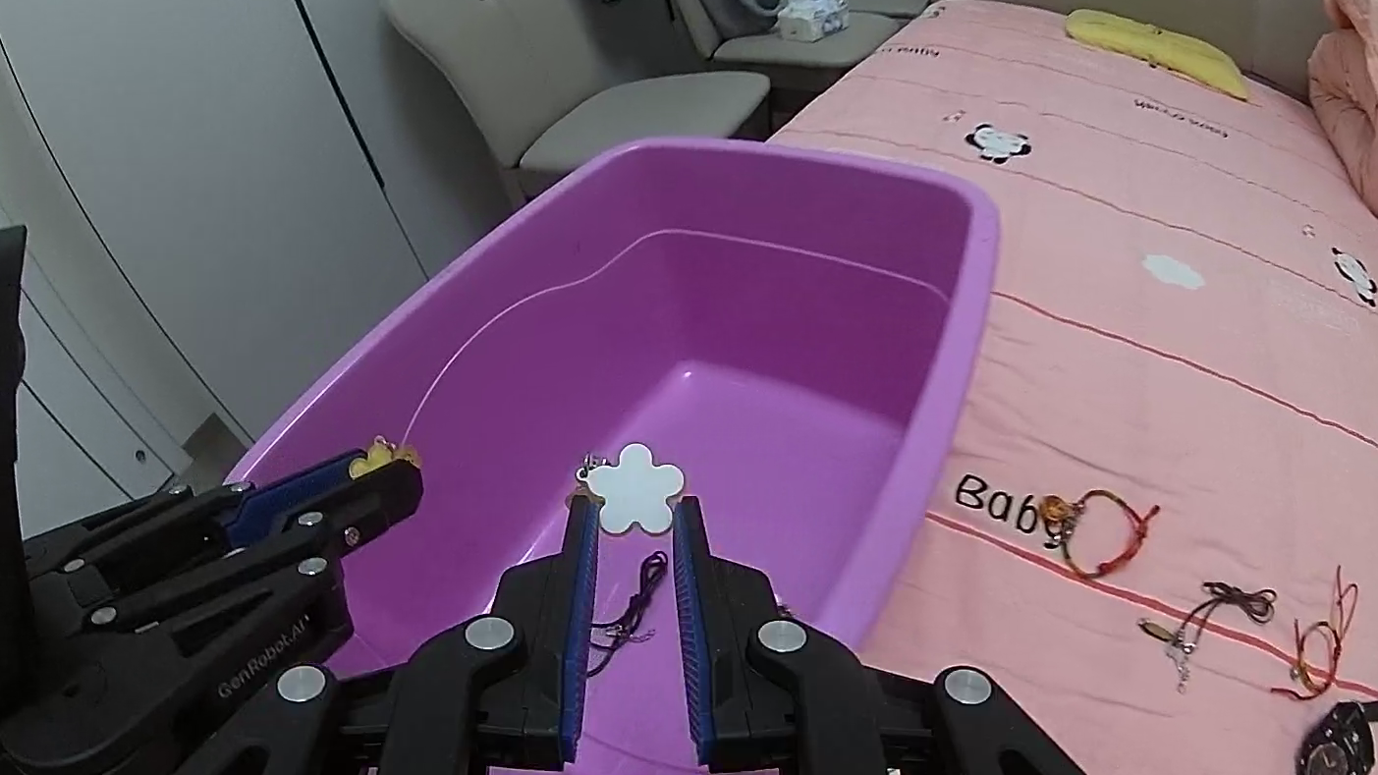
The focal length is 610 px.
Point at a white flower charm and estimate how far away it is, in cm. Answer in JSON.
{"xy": [631, 488], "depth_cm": 12.5}
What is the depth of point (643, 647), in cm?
32.6
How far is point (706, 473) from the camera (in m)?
0.404
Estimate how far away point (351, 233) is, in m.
1.068
